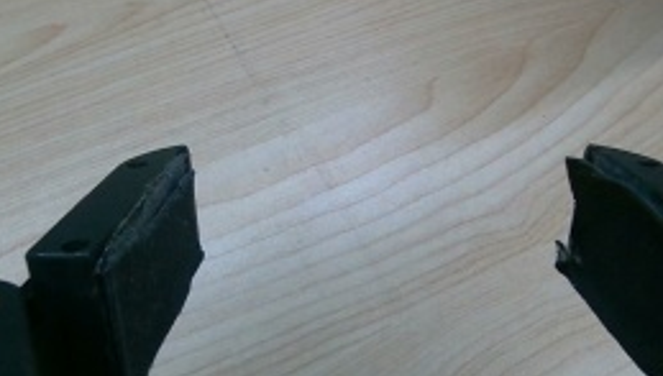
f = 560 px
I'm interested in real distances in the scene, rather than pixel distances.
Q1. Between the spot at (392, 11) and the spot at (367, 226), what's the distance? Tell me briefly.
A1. That's roughly 11.4 cm.

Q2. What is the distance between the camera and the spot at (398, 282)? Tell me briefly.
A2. Depth: 19.4 cm.

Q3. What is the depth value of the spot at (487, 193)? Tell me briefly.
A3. The spot at (487, 193) sits about 21.5 cm away.

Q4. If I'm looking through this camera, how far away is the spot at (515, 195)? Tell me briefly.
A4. 21.5 cm from the camera.

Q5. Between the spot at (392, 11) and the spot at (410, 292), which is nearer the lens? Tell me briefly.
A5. It looks like the spot at (410, 292) is nearer.

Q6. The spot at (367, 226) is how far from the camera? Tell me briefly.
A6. 20.5 cm.

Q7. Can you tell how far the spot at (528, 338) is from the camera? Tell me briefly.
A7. 18.7 cm or so.

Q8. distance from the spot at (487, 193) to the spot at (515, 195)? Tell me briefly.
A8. approx 1.1 cm

